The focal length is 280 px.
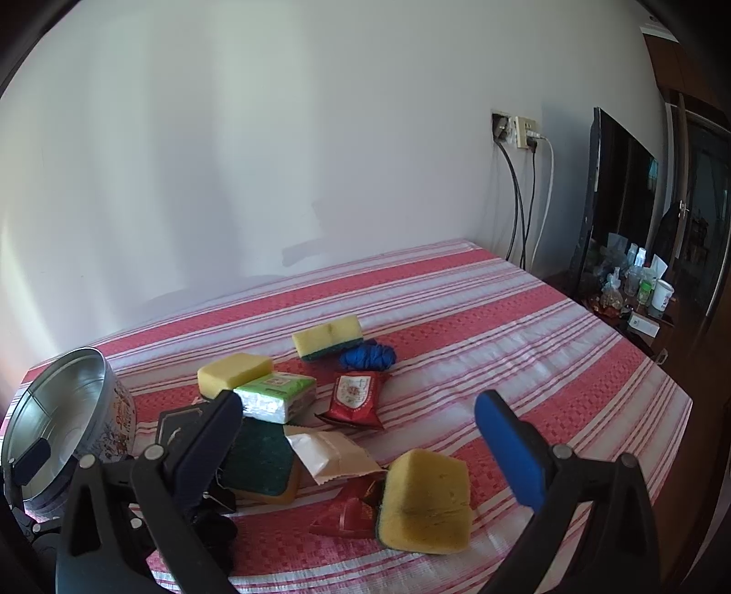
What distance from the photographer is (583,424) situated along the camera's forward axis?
7.26 inches

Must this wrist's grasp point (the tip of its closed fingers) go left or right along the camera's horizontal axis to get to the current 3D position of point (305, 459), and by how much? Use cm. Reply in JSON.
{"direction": "left", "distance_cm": 3.5}

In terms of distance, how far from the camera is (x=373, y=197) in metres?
0.47

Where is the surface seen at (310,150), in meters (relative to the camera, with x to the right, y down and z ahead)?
(-0.074, -0.256, 0.392)

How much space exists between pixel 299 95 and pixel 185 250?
1.016 feet

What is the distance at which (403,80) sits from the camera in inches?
14.50

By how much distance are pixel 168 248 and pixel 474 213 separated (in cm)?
61.7

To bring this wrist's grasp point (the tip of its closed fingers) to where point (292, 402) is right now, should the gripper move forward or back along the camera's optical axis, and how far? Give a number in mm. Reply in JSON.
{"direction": "forward", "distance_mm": 78}

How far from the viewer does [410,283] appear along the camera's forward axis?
1.406 feet

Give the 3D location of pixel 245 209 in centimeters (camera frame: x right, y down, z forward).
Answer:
(-18.0, -16.2, 40.4)

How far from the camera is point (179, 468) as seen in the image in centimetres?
5.7

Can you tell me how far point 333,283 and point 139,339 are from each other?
355 mm

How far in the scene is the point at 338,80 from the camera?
0.34 meters

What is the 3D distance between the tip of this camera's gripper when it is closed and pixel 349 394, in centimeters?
10.8

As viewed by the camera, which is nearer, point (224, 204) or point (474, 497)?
point (474, 497)

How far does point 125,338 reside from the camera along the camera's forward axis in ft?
1.23

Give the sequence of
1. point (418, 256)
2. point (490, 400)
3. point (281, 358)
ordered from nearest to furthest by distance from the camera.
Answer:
point (490, 400), point (281, 358), point (418, 256)

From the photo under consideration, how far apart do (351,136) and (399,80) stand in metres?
0.15

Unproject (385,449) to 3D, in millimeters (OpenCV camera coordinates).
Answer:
(23, 112, 207)

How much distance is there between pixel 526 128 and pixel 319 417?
0.74 m

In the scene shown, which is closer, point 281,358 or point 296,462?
point 296,462

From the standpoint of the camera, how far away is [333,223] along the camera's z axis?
0.47 meters

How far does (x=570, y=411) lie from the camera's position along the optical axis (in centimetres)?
20.0

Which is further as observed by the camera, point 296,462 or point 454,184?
point 454,184

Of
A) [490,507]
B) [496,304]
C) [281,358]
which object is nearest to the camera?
[490,507]

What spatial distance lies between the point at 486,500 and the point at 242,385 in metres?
0.21

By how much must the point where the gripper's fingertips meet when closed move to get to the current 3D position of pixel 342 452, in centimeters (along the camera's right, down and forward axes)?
(-1.0, 5.3, 3.3)
